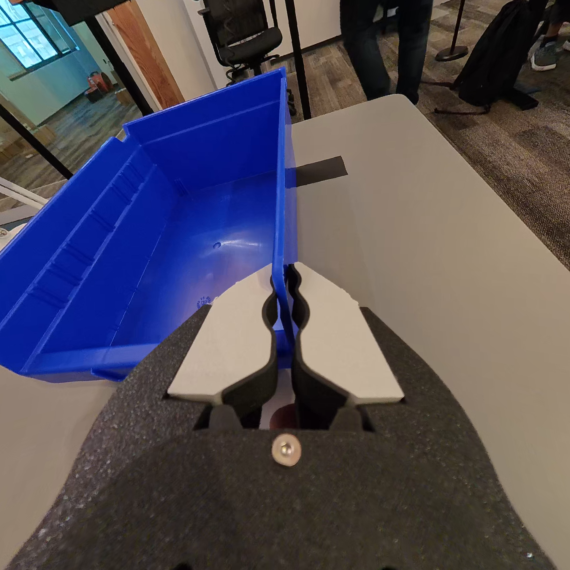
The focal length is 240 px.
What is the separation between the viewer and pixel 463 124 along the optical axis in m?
1.50

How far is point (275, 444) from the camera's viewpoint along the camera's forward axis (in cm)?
5.1

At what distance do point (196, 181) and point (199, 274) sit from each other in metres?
0.17

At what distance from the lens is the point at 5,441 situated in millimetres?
201

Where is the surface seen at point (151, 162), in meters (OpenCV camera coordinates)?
(-0.180, -0.165, 0.322)

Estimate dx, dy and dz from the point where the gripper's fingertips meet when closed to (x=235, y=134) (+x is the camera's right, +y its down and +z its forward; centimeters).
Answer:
(-6.3, -17.8, 15.6)

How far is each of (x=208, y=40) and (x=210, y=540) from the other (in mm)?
4111

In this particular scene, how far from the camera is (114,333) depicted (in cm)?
23.4

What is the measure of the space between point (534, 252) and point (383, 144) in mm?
216

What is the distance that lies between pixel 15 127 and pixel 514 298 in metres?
2.20

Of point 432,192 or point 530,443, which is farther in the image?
point 432,192

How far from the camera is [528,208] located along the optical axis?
1042mm

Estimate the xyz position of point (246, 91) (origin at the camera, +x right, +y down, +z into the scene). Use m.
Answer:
(-0.042, -0.213, 0.263)

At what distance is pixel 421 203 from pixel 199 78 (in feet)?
13.27

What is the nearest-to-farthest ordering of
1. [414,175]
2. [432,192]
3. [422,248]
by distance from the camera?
[422,248] < [432,192] < [414,175]

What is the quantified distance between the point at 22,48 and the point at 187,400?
7.23 metres

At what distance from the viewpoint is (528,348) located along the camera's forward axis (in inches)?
5.71

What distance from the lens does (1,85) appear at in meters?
4.07

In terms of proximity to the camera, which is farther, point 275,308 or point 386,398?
point 275,308

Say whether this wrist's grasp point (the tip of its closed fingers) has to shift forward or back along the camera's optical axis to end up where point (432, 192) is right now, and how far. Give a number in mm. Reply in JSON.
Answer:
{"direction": "forward", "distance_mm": 97}

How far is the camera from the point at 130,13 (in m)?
1.74

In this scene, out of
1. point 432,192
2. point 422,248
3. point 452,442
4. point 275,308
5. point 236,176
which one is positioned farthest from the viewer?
point 236,176

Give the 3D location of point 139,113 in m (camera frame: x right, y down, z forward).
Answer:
(-2.326, -2.750, 3.836)

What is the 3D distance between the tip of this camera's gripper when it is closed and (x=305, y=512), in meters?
0.11

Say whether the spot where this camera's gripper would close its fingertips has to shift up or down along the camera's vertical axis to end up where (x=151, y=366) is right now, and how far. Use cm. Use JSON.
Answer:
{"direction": "down", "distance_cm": 3.4}

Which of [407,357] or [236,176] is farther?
[236,176]

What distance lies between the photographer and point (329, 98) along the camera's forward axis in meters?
2.28
